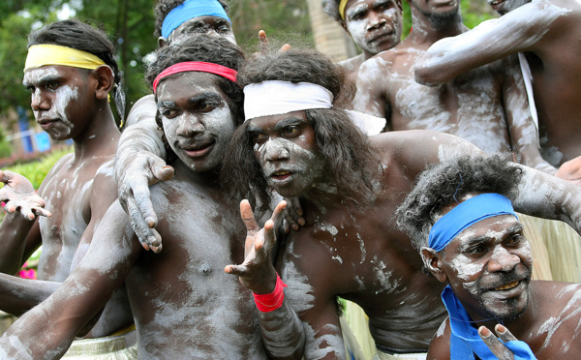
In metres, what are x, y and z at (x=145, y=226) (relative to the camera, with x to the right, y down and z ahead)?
(-0.52, 0.17, 2.38)

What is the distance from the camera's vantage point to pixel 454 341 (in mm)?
2420

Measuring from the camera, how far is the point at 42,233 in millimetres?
3412

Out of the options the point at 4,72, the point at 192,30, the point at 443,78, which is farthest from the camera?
the point at 4,72

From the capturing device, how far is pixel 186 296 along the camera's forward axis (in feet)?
8.98

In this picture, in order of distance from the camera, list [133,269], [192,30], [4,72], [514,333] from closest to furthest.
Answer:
[514,333]
[133,269]
[192,30]
[4,72]

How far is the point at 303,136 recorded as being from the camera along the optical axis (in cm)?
278

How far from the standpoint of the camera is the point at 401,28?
14.2 ft

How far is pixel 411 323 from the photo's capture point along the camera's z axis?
3.05m

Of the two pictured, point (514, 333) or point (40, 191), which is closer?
point (514, 333)

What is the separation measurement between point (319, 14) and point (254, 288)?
6.40 meters

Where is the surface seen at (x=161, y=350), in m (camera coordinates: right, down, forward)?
(-0.53, 0.71, 2.72)

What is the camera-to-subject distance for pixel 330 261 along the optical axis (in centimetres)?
293

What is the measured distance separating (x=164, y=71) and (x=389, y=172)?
1.11 m

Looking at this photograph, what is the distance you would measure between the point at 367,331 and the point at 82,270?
198cm

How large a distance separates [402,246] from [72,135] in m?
1.78

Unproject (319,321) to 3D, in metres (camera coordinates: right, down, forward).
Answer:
(0.13, 0.63, 2.91)

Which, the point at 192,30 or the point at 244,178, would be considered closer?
the point at 244,178

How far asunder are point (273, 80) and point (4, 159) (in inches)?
662

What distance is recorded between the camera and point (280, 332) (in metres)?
2.68

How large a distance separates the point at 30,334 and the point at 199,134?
104cm

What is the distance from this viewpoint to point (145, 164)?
2.58 m
